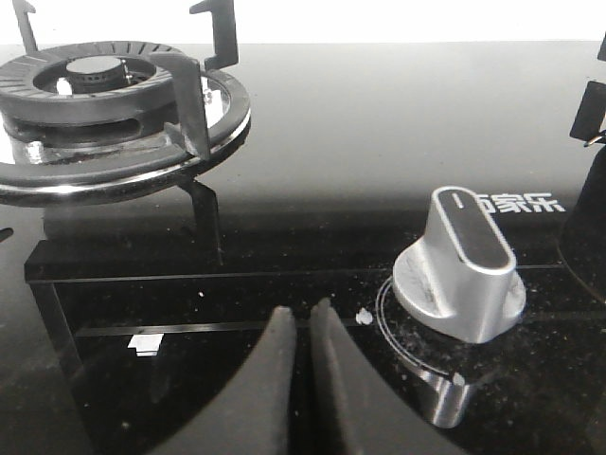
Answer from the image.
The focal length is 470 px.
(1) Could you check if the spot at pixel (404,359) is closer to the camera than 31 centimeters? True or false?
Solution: true
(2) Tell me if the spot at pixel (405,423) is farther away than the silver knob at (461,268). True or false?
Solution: false
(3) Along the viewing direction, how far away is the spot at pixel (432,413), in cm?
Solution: 14.1
